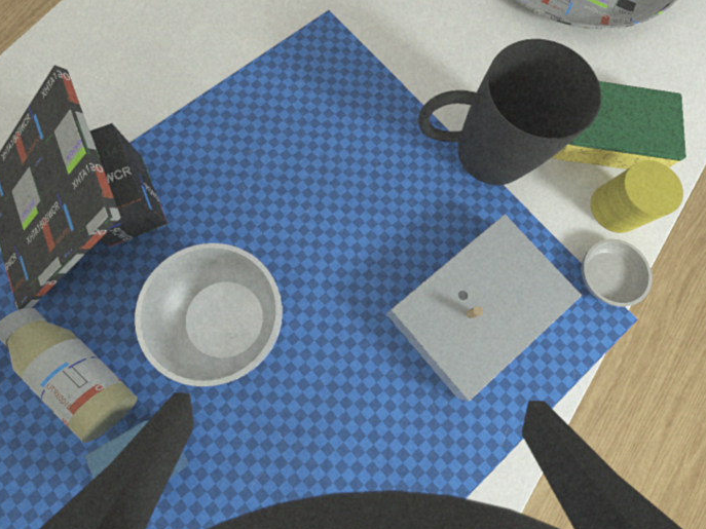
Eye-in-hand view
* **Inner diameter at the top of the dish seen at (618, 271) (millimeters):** 56
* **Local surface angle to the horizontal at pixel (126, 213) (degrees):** 90
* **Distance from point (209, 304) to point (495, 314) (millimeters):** 238
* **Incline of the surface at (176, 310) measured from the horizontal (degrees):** 53
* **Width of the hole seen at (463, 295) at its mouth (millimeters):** 8
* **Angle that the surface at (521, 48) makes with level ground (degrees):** 90
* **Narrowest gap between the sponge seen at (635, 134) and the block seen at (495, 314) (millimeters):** 95
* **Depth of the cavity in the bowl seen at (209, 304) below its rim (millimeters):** 45
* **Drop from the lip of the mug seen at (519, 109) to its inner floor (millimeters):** 88
